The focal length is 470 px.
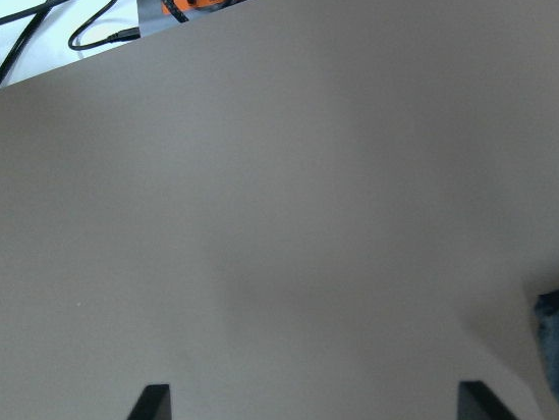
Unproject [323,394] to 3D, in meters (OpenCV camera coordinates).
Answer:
(0.021, 0.089, 0.228)

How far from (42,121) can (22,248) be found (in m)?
0.08

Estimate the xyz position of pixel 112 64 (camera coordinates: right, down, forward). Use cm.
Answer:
(-10.2, -8.9, 29.1)

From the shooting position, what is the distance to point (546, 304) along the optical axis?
0.771ft

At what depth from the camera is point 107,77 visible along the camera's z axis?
0.29 m

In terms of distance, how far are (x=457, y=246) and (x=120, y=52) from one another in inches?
8.96

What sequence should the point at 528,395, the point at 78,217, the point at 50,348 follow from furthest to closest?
the point at 78,217 → the point at 50,348 → the point at 528,395

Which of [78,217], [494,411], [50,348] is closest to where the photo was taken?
[494,411]

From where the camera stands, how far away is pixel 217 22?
290mm

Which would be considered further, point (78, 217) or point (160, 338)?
point (78, 217)

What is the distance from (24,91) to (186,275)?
6.10 inches

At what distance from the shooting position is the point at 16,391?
0.24m

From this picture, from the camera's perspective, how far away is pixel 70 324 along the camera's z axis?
250mm

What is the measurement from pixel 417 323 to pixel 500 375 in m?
0.04

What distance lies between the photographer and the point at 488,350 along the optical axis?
23.1 cm

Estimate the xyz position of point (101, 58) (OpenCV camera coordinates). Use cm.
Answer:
(-11.0, -9.3, 29.2)

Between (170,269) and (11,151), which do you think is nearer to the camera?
(170,269)

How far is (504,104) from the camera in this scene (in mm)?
265

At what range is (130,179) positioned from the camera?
274 millimetres

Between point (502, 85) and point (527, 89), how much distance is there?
0.01 meters

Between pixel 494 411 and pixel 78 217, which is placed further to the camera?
pixel 78 217

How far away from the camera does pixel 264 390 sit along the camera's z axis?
9.11 inches
